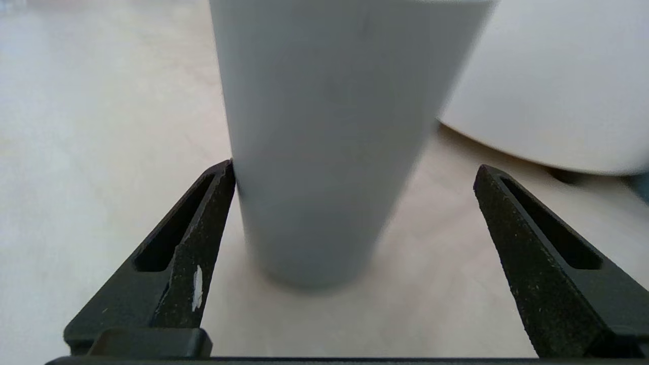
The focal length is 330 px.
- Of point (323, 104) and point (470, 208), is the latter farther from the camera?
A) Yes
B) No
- A
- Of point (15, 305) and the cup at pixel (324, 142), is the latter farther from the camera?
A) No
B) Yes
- A
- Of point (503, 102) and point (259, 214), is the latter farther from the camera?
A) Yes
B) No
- B
